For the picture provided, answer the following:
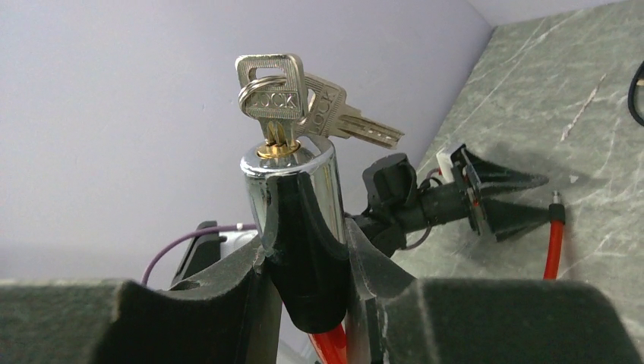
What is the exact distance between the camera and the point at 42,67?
52.9cm

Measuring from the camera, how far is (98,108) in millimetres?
567

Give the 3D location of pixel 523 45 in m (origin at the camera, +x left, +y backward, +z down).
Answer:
(-0.364, -0.608, -0.252)

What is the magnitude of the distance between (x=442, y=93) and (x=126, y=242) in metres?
0.73

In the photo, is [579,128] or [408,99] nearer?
[579,128]

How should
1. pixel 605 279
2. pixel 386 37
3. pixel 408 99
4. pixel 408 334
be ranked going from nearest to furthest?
pixel 408 334
pixel 605 279
pixel 386 37
pixel 408 99

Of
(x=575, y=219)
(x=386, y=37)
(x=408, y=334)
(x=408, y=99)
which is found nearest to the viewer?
(x=408, y=334)

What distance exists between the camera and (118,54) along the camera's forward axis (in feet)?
1.81

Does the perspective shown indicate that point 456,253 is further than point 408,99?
No

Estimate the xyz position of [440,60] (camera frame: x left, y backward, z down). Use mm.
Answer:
(-244, -715, -262)

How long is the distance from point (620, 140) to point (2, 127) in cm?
90.8

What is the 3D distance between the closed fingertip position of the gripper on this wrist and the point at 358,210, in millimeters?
614

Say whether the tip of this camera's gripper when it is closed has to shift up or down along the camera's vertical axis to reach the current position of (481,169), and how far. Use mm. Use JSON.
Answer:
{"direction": "up", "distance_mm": 34}

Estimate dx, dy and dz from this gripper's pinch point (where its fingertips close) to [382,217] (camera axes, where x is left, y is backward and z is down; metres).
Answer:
(-0.083, -0.321, 0.034)

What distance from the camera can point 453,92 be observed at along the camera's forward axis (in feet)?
2.44

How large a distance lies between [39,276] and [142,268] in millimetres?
176

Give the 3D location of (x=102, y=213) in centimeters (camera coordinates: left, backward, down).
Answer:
(42.5, -61.7, 6.2)

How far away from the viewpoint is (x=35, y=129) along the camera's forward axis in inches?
21.74

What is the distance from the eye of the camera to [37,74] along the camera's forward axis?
53.1 cm

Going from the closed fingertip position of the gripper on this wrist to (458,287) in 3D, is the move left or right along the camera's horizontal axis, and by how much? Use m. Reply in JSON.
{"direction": "right", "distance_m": 0.019}

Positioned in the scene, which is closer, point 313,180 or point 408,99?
point 313,180

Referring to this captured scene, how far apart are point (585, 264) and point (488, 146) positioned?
25.7 centimetres

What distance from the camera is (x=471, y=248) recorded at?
52.5 centimetres

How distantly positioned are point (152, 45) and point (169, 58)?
0.105 feet

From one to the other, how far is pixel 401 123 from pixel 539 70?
0.888ft

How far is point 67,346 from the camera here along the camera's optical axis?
0.03 m

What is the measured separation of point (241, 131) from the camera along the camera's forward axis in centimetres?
64.2
